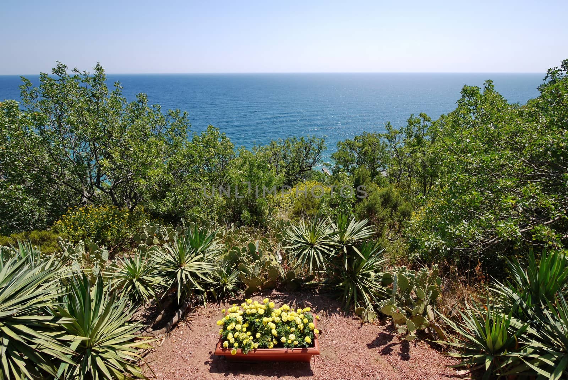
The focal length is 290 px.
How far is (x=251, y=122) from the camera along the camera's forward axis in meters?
66.8

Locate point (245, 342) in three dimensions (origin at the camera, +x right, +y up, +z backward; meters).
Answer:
(-0.48, -1.93, -3.63)

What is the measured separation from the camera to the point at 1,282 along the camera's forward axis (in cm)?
337

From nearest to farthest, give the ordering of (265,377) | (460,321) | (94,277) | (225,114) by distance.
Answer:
(265,377) → (460,321) → (94,277) → (225,114)

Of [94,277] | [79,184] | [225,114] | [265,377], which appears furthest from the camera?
[225,114]

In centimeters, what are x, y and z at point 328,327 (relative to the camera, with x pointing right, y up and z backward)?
(71, -216, -450)

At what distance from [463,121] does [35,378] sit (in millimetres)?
11365

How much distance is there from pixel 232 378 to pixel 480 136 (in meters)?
7.37

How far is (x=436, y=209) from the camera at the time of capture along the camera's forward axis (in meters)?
6.75

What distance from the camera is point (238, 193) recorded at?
403 inches

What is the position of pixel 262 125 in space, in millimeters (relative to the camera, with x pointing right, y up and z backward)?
(-4905, 14436, -64250)

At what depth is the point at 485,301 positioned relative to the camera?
466 centimetres

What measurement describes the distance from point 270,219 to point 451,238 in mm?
4925

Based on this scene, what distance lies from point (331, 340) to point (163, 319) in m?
2.92

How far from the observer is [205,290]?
17.2ft

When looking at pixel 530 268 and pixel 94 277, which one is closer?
pixel 530 268

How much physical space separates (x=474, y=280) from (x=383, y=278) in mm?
2438

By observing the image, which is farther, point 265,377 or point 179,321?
point 179,321

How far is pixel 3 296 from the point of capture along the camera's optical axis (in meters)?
3.15

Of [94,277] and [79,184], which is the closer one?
[94,277]

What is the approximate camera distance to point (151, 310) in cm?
530

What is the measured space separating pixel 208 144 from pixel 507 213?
29.8 ft

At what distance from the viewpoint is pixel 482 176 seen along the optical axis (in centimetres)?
595
